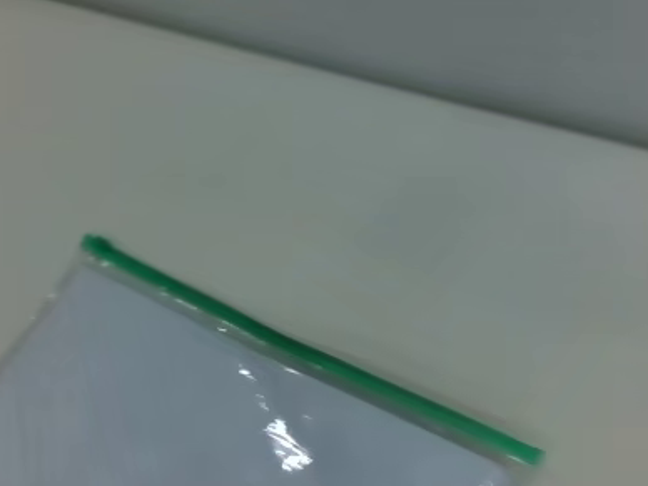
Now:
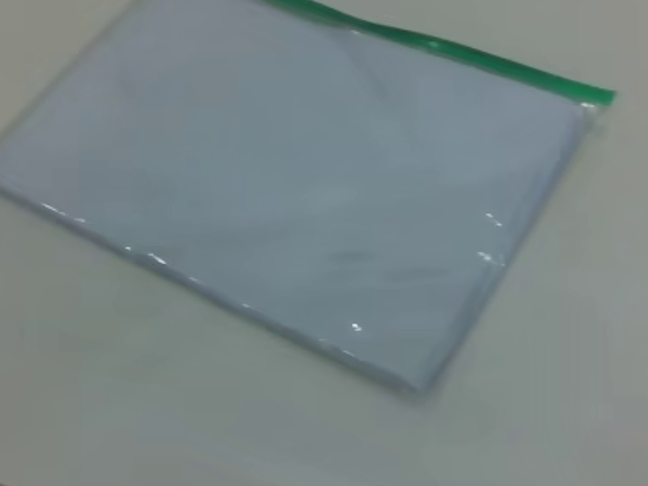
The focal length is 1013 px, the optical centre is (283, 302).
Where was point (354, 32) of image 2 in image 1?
[281, 354]
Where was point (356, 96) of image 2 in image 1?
[281, 442]
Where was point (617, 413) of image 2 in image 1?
out of view
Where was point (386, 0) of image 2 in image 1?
[317, 309]
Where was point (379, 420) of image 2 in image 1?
out of view
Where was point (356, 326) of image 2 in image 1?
out of view
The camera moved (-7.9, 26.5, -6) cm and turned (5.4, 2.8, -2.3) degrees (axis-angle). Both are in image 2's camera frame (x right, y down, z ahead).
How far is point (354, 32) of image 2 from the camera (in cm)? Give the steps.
Same point in image 1: (281, 354)
Lens distortion: small
Corrected for the turn = (281, 354) rotated by (-5.4, -2.8, 2.3) degrees = (227, 449)
Parallax in y = 449 - 32 = 417 px
Pixels from centre = 449 - 302 = 147 px
Depth = (focal length * move down - pixels from centre * move ahead) / parallax = (1013 * 26.5 - 147 * (-6)) / 417 = (26844.5 - (-882)) / 417 = 27726.5 / 417 = 66.5 cm
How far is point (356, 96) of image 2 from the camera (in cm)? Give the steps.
Same point in image 1: (281, 442)
Lens distortion: small
Corrected for the turn = (281, 442) rotated by (-5.4, -2.8, 2.3) degrees = (223, 540)
Parallax in y = 540 - 96 = 444 px
Pixels from centre = 540 - 302 = 238 px
Depth = (focal length * move down - pixels from centre * move ahead) / parallax = (1013 * 26.5 - 238 * (-6)) / 444 = (26844.5 - (-1428)) / 444 = 28272.5 / 444 = 63.7 cm
